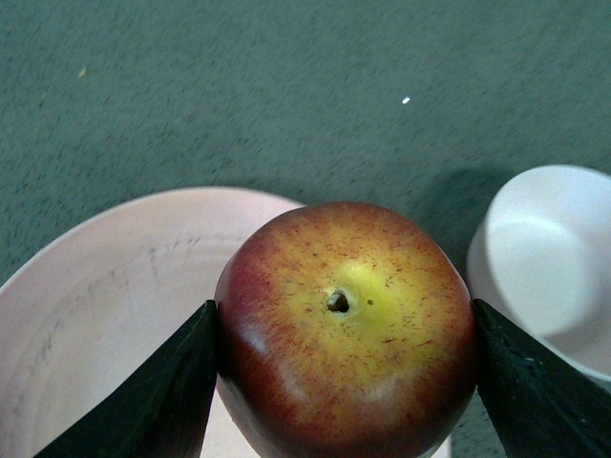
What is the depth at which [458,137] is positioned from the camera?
11.16 inches

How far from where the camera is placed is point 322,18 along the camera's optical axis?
0.331m

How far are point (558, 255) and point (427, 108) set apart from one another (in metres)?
0.140

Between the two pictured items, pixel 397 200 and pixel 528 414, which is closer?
pixel 528 414

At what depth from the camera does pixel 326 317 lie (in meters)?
0.084

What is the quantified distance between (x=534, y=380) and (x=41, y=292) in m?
0.211

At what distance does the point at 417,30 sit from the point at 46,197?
32.1 cm

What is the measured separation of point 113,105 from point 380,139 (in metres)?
0.191

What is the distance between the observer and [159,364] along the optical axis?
0.074 meters

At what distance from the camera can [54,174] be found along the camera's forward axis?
0.238 metres

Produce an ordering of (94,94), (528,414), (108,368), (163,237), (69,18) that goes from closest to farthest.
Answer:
(528,414) < (108,368) < (163,237) < (94,94) < (69,18)

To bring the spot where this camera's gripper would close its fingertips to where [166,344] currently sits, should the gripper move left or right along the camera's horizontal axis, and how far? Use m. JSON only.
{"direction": "left", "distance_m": 0.038}

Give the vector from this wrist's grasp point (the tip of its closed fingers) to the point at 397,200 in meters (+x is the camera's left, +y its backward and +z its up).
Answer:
(-0.053, -0.152, 0.044)

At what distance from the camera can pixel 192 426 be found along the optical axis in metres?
0.082

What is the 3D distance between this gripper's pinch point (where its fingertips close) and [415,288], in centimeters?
2.3

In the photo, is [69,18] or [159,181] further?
[69,18]

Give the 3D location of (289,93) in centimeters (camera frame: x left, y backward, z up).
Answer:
(1.1, -28.7, 10.6)

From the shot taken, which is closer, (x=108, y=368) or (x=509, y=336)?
(x=509, y=336)

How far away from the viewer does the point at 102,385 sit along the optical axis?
0.611ft

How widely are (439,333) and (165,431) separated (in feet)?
0.195

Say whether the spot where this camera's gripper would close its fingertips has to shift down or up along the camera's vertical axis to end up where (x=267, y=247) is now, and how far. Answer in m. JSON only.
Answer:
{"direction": "up", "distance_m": 0.018}

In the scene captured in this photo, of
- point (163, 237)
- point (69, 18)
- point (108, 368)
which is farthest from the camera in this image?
point (69, 18)

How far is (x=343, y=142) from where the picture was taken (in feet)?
0.889

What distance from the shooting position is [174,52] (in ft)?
0.971

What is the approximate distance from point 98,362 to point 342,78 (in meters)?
0.255

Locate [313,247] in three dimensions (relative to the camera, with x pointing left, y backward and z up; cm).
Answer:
(-0.2, -9.2, -0.3)

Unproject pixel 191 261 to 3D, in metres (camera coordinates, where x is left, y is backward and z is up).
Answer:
(0.064, -0.216, -0.016)
